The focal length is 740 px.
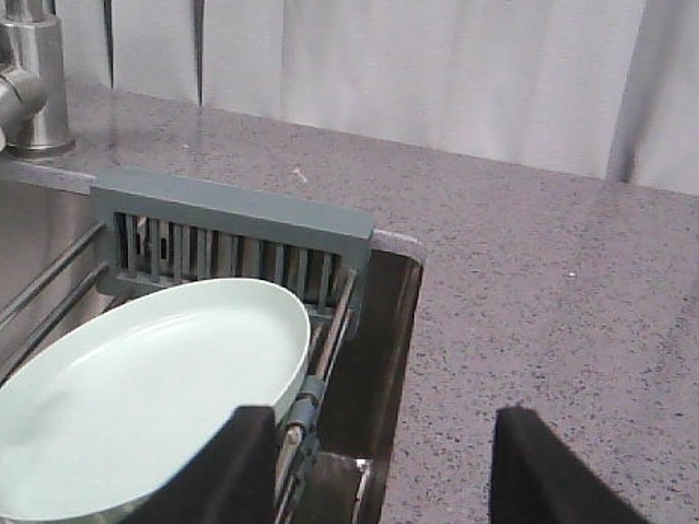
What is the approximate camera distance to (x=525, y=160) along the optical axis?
657mm

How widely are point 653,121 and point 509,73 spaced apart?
13.0 centimetres

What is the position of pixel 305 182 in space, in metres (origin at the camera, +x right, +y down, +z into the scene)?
(-0.034, -0.061, 0.571)

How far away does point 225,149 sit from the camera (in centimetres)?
60.8

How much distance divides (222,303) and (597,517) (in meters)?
0.400

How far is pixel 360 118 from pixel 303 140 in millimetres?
61

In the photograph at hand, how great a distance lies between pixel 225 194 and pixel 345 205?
8.6 centimetres

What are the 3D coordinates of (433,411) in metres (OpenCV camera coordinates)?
(0.041, 0.073, 0.358)

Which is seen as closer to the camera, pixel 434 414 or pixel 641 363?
pixel 434 414

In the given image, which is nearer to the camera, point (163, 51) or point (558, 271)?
point (558, 271)

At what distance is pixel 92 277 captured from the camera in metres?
0.519

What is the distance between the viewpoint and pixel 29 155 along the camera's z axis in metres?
0.547

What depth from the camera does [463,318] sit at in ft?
1.419

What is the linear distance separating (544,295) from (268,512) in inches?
15.07

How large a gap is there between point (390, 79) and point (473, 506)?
0.427 metres

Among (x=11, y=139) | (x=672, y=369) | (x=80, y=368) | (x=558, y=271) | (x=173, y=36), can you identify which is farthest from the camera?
(x=173, y=36)

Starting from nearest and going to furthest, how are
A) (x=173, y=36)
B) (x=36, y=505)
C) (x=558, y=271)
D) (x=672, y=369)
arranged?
(x=36, y=505), (x=672, y=369), (x=558, y=271), (x=173, y=36)

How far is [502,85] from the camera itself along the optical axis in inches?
24.97

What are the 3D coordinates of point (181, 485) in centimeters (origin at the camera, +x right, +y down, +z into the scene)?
(-2.0, 2.7, 8.9)

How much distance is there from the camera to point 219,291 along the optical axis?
46.8 centimetres

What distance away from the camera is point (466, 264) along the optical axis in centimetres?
48.8

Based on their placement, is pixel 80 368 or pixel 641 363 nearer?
pixel 641 363

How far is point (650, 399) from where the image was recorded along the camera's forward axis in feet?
1.254
